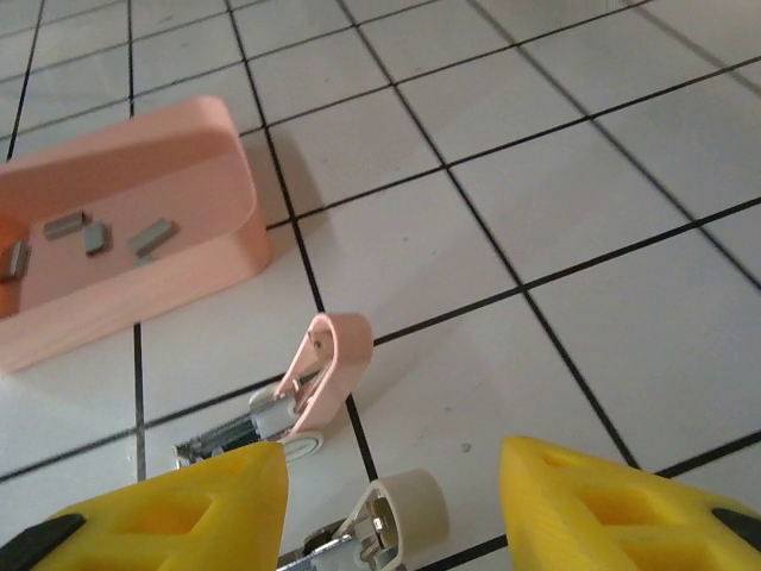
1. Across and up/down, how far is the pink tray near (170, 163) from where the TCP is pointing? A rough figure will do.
Correction is 15 centimeters left and 1 centimeter up.
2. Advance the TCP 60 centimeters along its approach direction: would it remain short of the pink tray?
No
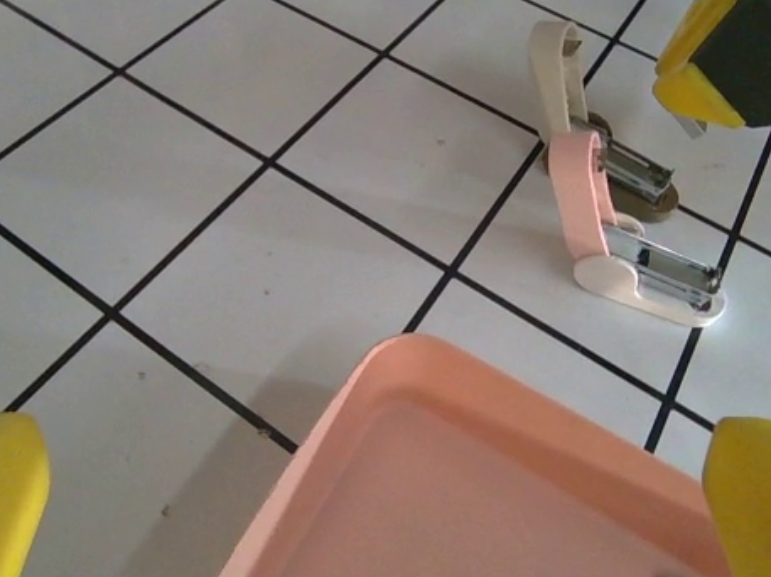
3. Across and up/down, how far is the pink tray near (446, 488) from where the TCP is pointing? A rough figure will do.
Correction is 3 centimeters right and 12 centimeters down.
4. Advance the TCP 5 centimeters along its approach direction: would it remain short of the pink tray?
Yes
